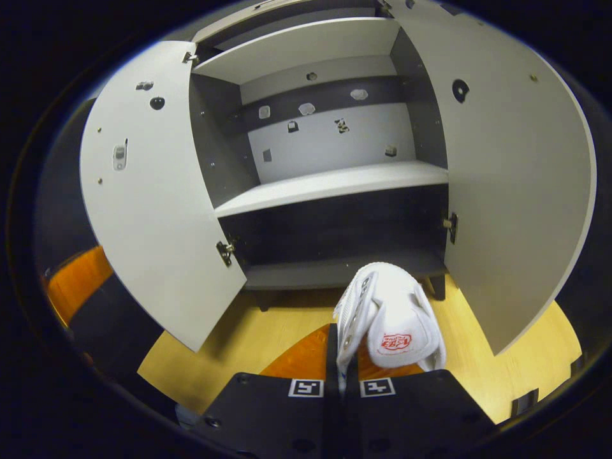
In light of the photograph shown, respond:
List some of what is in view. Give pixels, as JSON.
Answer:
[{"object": "white shoe", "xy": [395, 316]}]

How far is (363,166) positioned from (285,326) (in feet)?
1.783

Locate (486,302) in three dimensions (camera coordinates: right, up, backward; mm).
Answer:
(242, -115, -180)

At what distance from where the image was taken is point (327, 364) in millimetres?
81

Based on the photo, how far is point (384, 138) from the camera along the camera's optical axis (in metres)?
0.509

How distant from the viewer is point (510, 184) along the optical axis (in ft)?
0.396

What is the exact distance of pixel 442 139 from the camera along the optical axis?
0.277 m

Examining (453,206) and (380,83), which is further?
(380,83)

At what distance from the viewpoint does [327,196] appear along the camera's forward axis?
340 millimetres

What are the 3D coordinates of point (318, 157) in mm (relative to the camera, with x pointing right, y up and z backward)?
(32, 247, -585)

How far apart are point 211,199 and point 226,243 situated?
117mm

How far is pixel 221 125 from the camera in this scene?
1.499 feet

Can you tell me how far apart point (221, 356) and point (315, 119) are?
0.793 m

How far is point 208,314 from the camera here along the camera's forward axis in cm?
33.9

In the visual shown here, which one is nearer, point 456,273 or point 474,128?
point 474,128

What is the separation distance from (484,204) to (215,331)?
70.8 centimetres

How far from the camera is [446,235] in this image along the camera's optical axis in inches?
12.80

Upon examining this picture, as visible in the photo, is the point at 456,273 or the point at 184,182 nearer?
the point at 456,273
